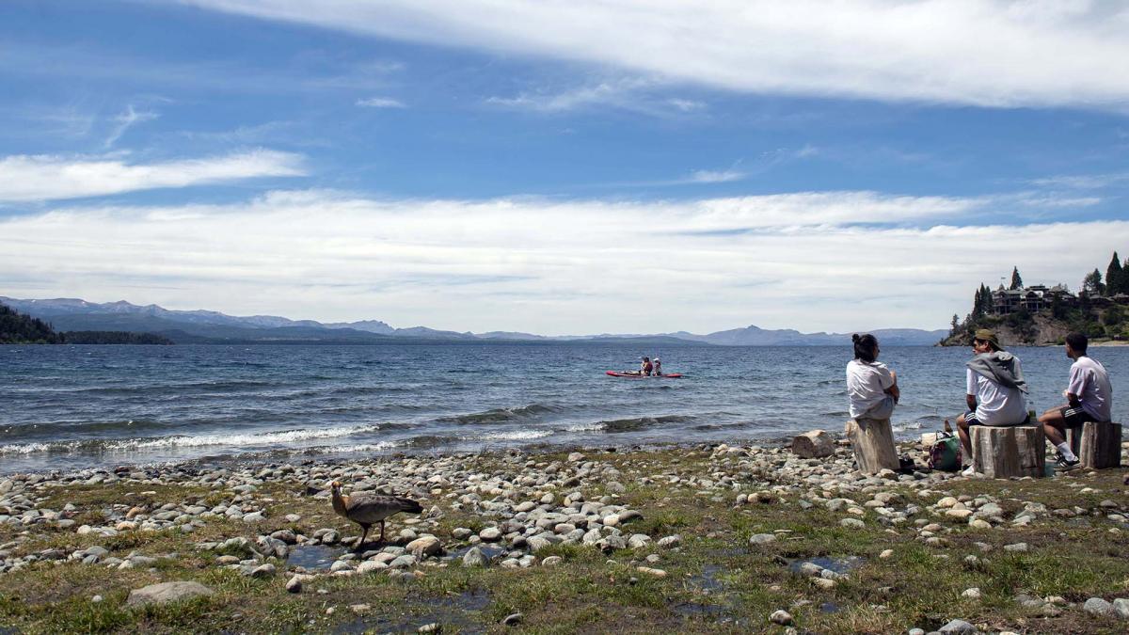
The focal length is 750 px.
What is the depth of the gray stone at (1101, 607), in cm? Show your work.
Endpoints: (1082, 606), (1114, 608)
Real size ≈ 26.2 cm
Size in pixels = sqrt((1114 - 1082)^2 + (608 - 606)^2) = 32 px
Depth = focal length * real size / size in pixels = 750 * 26.2 / 32 = 614.1 cm
